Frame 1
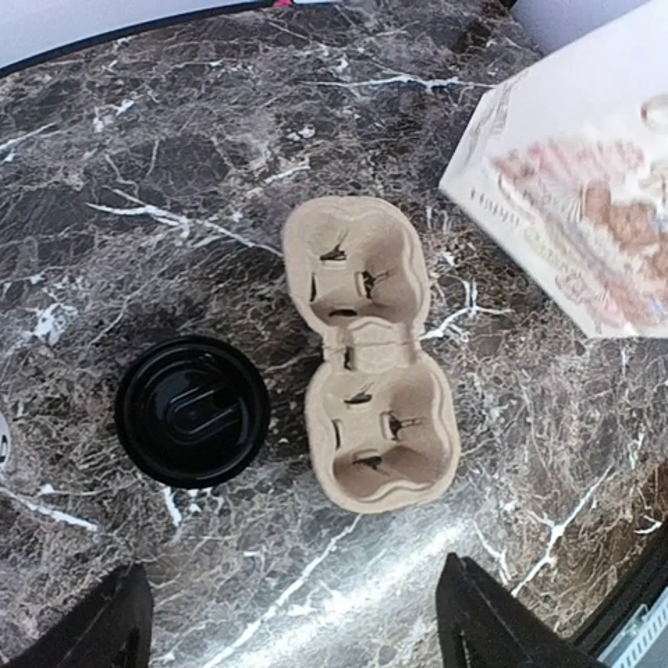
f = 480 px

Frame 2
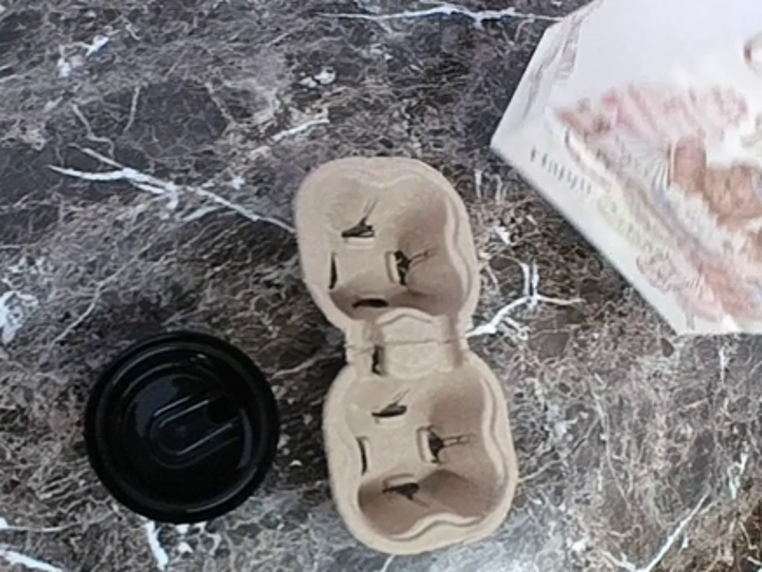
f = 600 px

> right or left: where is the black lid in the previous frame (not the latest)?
left
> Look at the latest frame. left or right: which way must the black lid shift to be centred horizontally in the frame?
right
